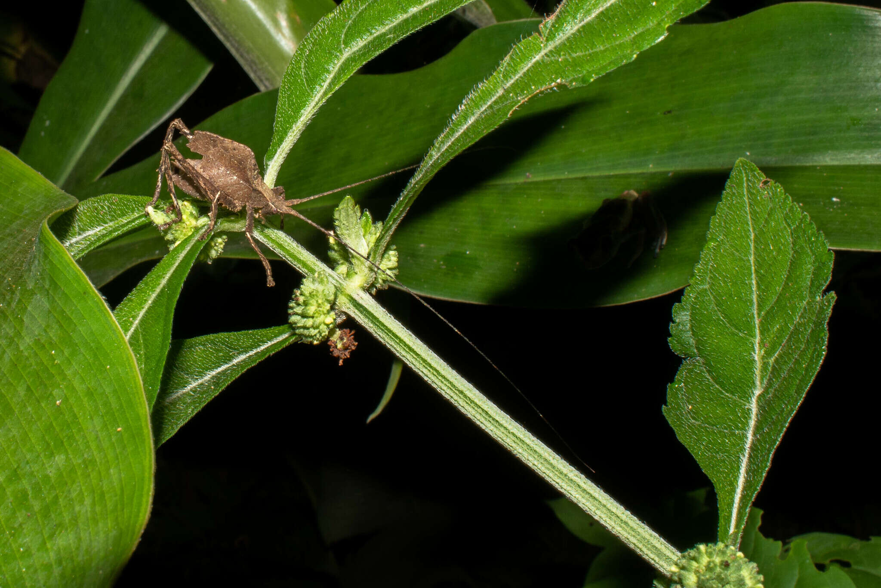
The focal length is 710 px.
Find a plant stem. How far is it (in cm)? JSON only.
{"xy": [479, 406], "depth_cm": 12.4}
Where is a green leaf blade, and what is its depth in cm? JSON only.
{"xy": [748, 337], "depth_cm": 12.3}
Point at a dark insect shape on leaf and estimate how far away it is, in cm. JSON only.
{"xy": [225, 181], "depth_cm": 13.5}
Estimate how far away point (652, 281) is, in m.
0.170
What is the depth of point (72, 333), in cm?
10.4
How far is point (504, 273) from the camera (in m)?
0.181
